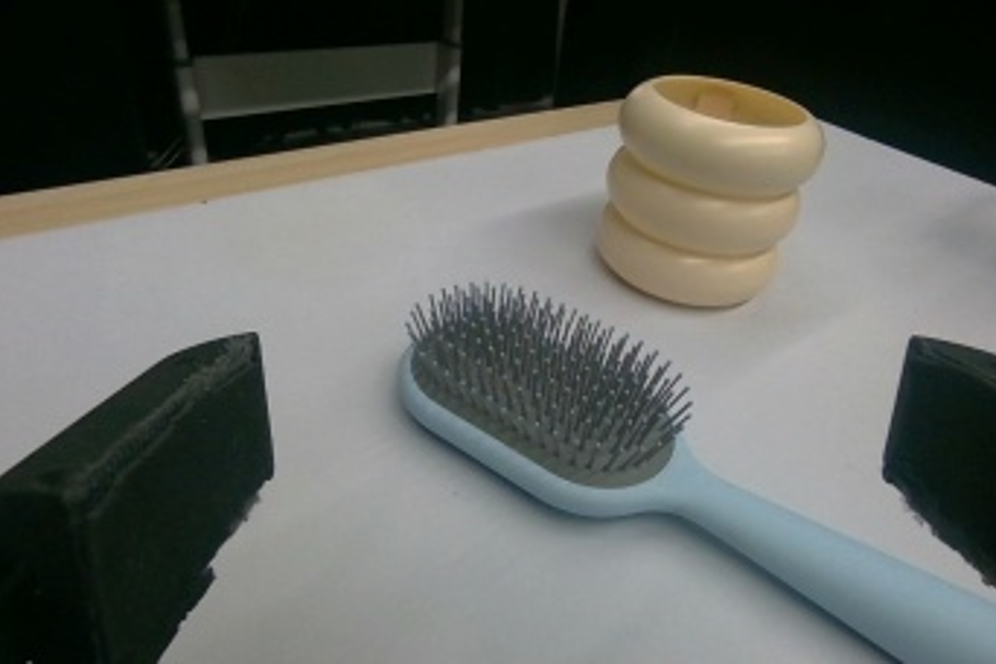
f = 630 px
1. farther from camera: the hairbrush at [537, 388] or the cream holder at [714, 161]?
the cream holder
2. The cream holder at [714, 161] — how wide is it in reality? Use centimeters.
~9.5 centimeters
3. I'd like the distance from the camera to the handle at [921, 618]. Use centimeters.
~18.6 centimeters
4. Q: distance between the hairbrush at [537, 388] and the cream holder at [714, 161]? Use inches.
~5.5 inches
